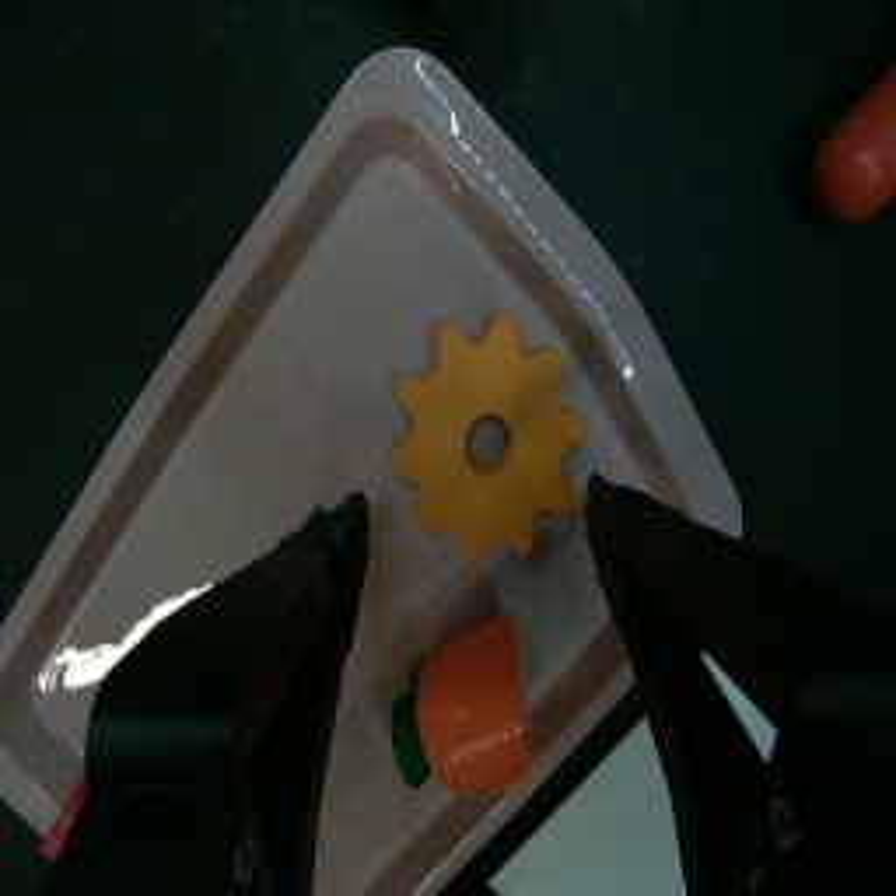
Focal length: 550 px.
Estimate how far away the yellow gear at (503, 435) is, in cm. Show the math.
Real size ≈ 5.3 cm
Edge pixels: (393, 456), (578, 421)
Apparent size = √((578 − 393)² + (456 − 421)²) = 188 px
Distance from the camera = focal length × real size ÷ apparent size = 550 × 5.3 ÷ 188 = 15.5 cm
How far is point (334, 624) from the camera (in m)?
0.121
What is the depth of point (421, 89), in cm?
13.3
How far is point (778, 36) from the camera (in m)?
0.143
